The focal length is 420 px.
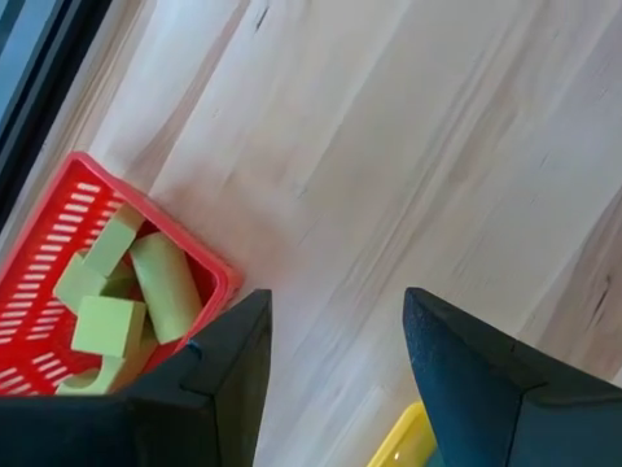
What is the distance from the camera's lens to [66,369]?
0.894 feet

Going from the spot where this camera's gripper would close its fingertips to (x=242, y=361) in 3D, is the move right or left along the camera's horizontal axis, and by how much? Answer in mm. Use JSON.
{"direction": "left", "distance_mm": 20}

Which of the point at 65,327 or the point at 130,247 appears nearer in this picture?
the point at 130,247

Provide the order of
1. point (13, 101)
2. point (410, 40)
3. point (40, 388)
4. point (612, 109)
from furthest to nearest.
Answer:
point (13, 101)
point (40, 388)
point (410, 40)
point (612, 109)

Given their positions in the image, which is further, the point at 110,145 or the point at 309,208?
the point at 110,145

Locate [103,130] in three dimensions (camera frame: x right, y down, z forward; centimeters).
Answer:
(-13.9, -6.9, 27.8)

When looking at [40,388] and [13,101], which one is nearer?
[40,388]

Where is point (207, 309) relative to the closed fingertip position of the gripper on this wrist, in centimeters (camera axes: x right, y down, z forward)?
(-5.7, 1.6, 8.6)

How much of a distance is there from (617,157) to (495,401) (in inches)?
7.31

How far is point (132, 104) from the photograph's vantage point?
27.2 centimetres

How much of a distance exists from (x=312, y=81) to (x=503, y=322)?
0.16 metres

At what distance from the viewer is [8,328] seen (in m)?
0.25

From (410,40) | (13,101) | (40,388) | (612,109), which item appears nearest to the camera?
(612,109)

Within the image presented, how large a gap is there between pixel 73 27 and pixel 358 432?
12.13 inches

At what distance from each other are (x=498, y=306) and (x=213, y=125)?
0.19 metres

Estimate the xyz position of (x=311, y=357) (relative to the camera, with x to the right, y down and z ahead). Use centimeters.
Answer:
(0.0, 7.0, 23.6)

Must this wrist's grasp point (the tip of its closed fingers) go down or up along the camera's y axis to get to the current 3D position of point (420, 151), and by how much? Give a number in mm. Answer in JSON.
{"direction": "up", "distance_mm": 63}

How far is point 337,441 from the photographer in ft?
0.76

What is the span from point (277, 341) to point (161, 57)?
19.3 cm

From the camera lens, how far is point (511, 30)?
8.33 inches

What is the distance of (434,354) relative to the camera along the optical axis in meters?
0.09

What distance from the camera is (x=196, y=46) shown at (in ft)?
0.85

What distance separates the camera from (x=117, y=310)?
219 mm

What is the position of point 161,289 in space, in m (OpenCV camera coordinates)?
(-0.085, 0.032, 0.237)

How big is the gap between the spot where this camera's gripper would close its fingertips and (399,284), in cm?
12.0

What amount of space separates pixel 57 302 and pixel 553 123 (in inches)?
12.03

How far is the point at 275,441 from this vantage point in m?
0.24
